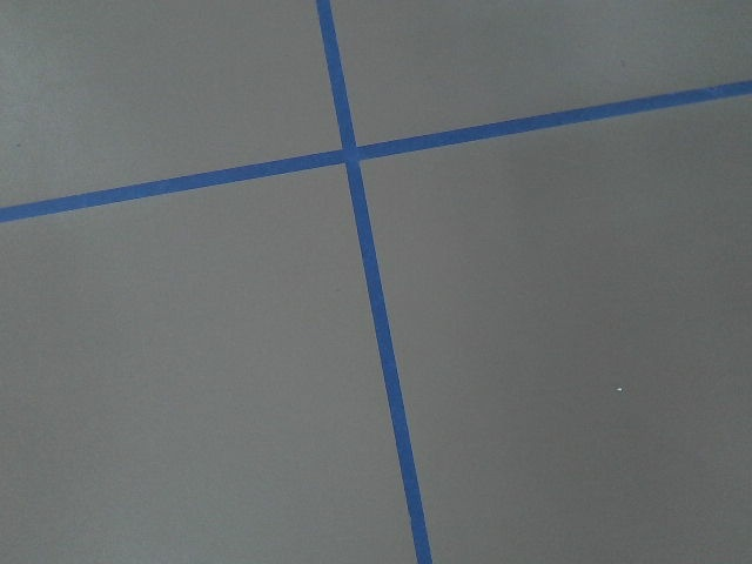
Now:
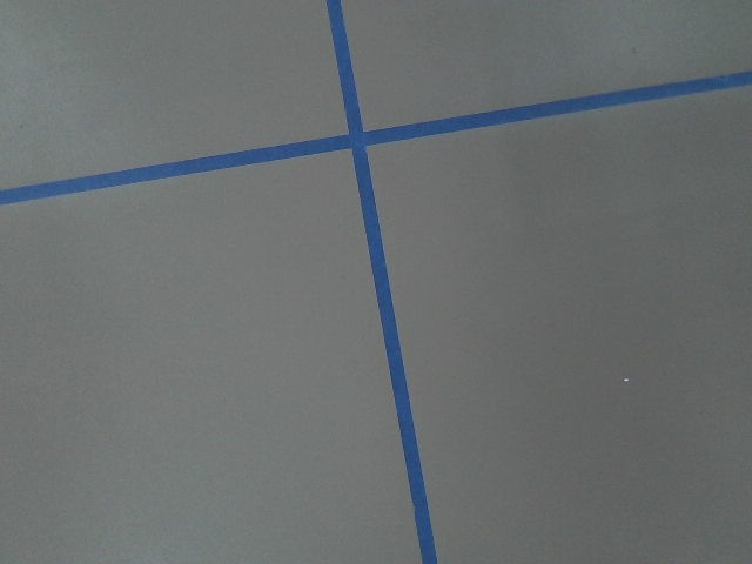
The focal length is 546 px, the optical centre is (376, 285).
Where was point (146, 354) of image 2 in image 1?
[144, 368]
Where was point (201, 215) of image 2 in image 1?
[197, 231]
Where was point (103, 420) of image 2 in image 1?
[102, 434]
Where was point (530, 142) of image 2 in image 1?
[521, 155]
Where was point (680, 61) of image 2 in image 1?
[670, 73]
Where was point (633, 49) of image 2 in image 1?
[623, 62]
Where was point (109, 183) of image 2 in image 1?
[106, 200]
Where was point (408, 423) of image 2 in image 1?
[403, 434]
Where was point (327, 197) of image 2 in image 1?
[321, 212]
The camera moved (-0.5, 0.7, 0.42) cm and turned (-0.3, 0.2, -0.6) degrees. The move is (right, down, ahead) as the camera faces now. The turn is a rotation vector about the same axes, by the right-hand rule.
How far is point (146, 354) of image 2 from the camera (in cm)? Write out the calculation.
Same point in image 1: (144, 368)
Lens distortion: small
With the camera's turn undone = (144, 368) rotated by (0.3, -0.2, 0.6) degrees = (141, 363)
Shift in y = 363 - 354 = 9 px, too small to triangulate
Depth by eye ≈ 37.9 cm
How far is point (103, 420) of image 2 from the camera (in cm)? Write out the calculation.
Same point in image 1: (102, 434)
Lens distortion: small
With the camera's turn undone = (102, 434) rotated by (0.3, -0.2, 0.6) degrees = (98, 428)
Shift in y = 428 - 420 = 8 px, too small to triangulate
Depth by eye ≈ 37.8 cm
